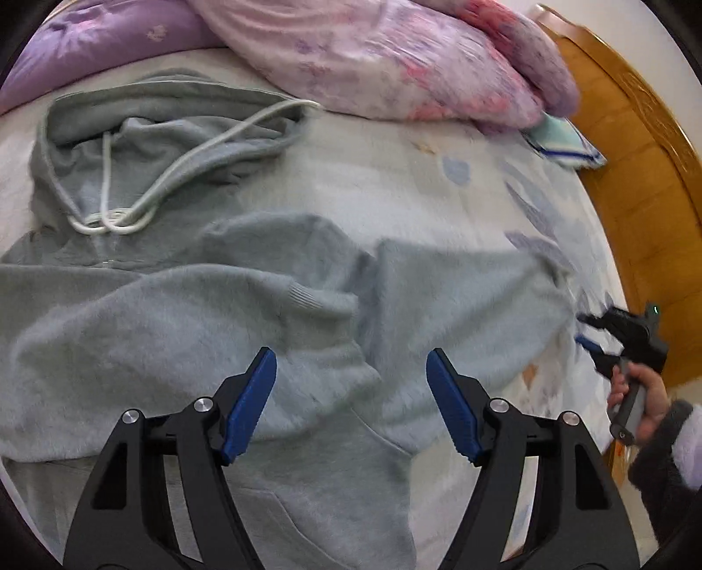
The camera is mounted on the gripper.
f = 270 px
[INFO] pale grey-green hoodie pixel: x=184, y=315
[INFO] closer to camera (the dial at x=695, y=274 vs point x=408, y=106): not in this picture
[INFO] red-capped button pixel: not found
